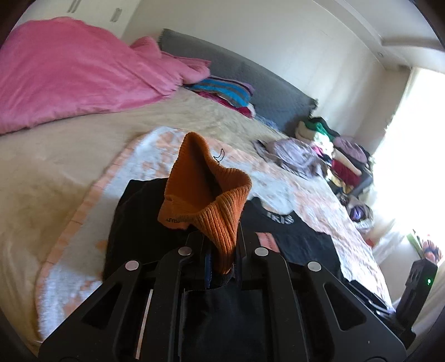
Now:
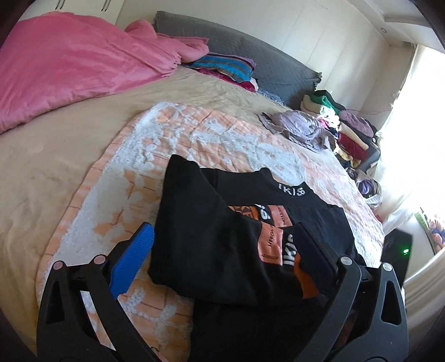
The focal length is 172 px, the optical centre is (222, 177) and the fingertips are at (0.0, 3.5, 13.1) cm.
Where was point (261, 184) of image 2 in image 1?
[251, 212]
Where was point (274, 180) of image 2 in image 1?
[264, 209]
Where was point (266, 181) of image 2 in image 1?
[256, 210]
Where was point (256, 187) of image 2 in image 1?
[246, 215]
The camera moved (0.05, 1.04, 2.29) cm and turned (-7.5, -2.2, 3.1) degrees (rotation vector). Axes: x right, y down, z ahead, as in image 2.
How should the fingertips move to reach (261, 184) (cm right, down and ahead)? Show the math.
Same point in image 1: (251, 212)
Lens distortion: small
Corrected for the turn = (251, 212) rotated by (7.5, 2.2, -3.1) degrees = (259, 187)
Parallax in y = 187 - 184 = 3 px, too small to triangulate
Depth ≈ 32.8 cm
Right of the camera ≈ 7.6 cm
Down from the camera ≈ 1.3 cm
Offset = (right, down, depth) - fingertips = (7.6, 1.3, 32.8) - (0.0, 3.5, 13.1) = (7.6, -2.2, 19.7) cm
Between the fingers? no
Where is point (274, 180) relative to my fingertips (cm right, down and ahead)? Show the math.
Same point in image 1: (264, 209)
Lens distortion: small
Corrected for the turn = (264, 209) rotated by (7.5, 2.2, -3.1) degrees = (271, 184)
Parallax in y = 184 - 180 = 4 px, too small to triangulate
Depth ≈ 36.2 cm
Right of the camera ≈ 11.5 cm
Down from the camera ≈ 0.8 cm
Offset = (right, down, depth) - fingertips = (11.5, 0.8, 36.2) - (0.0, 3.5, 13.1) = (11.5, -2.7, 23.1) cm
Between the fingers? no
